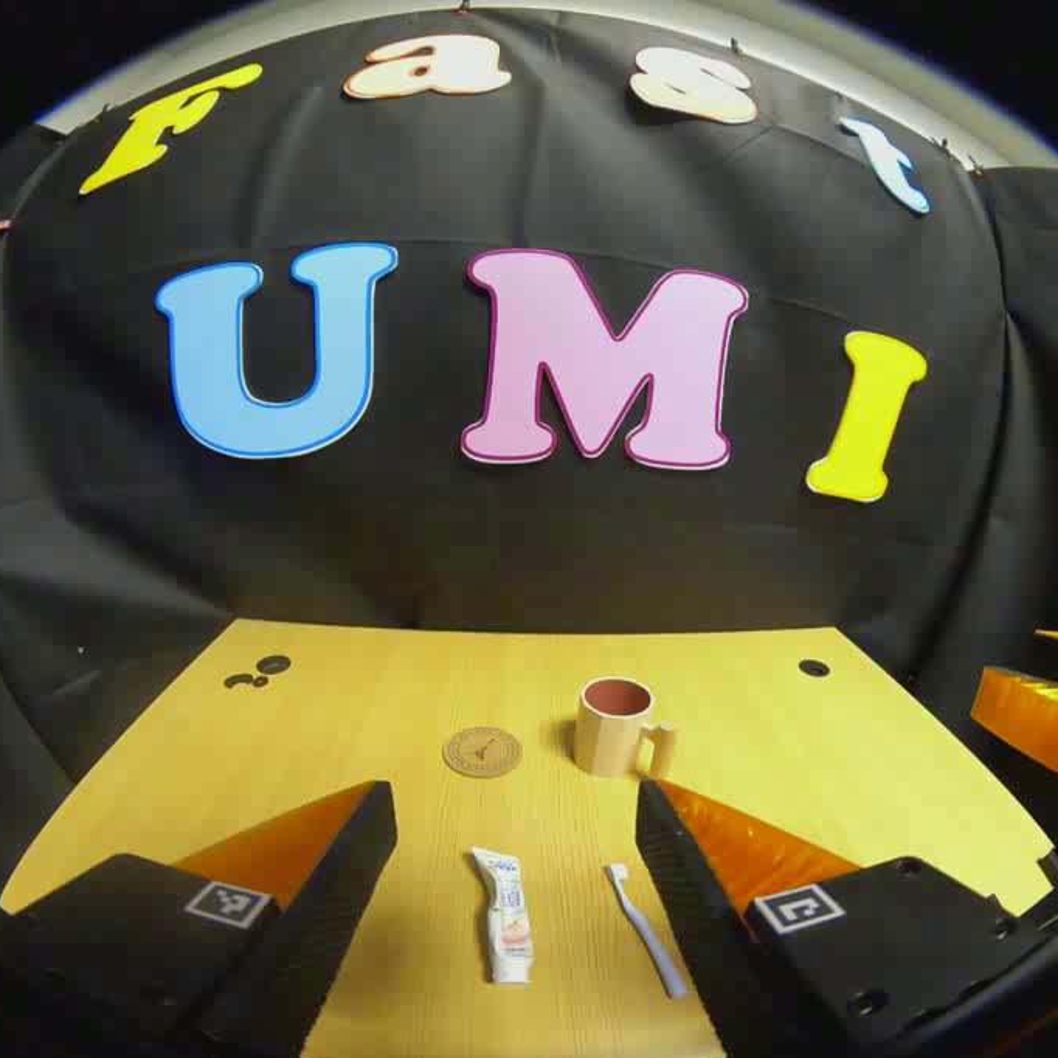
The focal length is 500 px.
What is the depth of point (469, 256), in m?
0.478
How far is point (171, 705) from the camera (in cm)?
53.0
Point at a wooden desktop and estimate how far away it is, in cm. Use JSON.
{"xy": [338, 729], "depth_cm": 54.0}
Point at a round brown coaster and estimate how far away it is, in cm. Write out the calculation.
Position in the image: (481, 753)
Edge pixels: (442, 752), (522, 752)
Size in the image = 522 − 442 = 80 px
Physical size ≈ 8.9 cm
Depth = focal length × physical size / size in the image = 500 × 8.9 / 80 = 55.6 cm
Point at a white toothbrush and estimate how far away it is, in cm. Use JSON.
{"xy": [644, 928], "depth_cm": 29.2}
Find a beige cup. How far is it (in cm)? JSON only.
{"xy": [619, 726], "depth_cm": 46.1}
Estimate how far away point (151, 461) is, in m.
0.571
